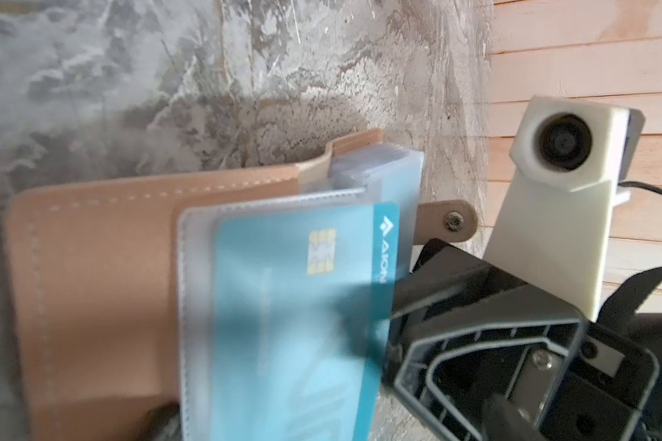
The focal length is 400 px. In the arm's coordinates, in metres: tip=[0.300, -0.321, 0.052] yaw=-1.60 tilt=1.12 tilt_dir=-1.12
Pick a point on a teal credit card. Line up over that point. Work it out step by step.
Teal credit card: at (294, 355)
Where the gripper would land: (264, 402)
Error right in the image: about 0.007 m
Error up in the image: about 0.009 m
Image right, in the arm's axes = (cos(yaw), sin(yaw)) = (cos(-1.60), sin(-1.60)) = (-0.029, -1.000)
Image up, in the arm's axes = (-sin(yaw), cos(yaw)) = (1.000, -0.029)
Move = error right * image right + error up * image up = 0.007 * (-0.029, -1.000) + 0.009 * (1.000, -0.029) = (0.009, -0.007) m
Target = tip + move = (0.300, -0.321) + (0.009, -0.007) = (0.309, -0.328) m
Length of the move = sqrt(0.009^2 + (-0.007)^2) = 0.011 m
Lined up to begin with (within 0.02 m)? 0.011 < 0.02, so yes
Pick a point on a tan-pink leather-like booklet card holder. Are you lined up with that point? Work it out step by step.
Tan-pink leather-like booklet card holder: at (84, 294)
Where the gripper would land: (264, 402)
Error right in the image: about -0.038 m
Error up in the image: about 0.034 m
Image right, in the arm's axes = (cos(yaw), sin(yaw)) = (cos(-1.60), sin(-1.60)) = (-0.029, -1.000)
Image up, in the arm's axes = (-sin(yaw), cos(yaw)) = (1.000, -0.029)
Move = error right * image right + error up * image up = -0.038 * (-0.029, -1.000) + 0.034 * (1.000, -0.029) = (0.035, 0.037) m
Target = tip + move = (0.300, -0.321) + (0.035, 0.037) = (0.335, -0.284) m
Length of the move = sqrt(0.035^2 + 0.037^2) = 0.051 m
Lined up (within 0.02 m)? 0.051 >= 0.02, so no
